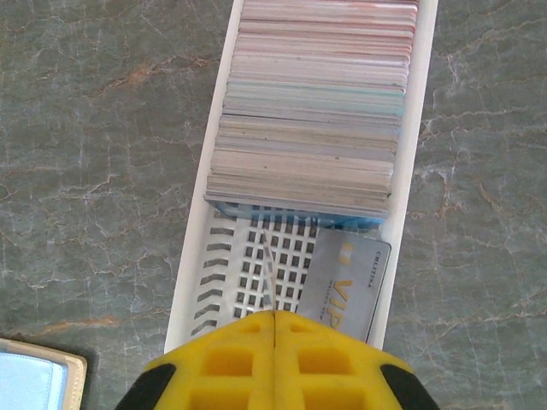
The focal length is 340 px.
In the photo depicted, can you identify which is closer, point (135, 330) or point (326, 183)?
point (326, 183)

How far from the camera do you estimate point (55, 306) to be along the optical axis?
223 millimetres

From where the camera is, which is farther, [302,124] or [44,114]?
[44,114]

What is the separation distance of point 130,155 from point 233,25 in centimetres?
11.1

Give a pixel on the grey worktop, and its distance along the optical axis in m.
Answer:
(95, 154), 0.229 m

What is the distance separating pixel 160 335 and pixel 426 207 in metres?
0.18

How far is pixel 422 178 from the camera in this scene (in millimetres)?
204

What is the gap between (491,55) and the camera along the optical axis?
0.21 meters

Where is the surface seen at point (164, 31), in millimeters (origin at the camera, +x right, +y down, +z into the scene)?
(-79, -120, 232)

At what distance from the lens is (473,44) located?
208 mm

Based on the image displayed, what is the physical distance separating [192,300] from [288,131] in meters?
0.10

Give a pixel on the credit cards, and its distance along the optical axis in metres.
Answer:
[312,112], 0.157 metres

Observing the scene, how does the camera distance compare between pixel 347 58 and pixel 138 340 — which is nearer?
pixel 347 58

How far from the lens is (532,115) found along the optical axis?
20.0cm

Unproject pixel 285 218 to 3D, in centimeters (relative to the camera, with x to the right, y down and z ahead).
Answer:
(0.5, 0.9, 18.8)

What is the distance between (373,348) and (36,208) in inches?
9.81

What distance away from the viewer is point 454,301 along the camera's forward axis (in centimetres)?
19.6

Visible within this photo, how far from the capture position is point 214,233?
195 mm

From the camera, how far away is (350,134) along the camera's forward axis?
0.15 meters

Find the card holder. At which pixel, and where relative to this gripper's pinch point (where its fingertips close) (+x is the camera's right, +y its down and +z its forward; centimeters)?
(190, 286), offset (-4.5, 0.9, 8.0)
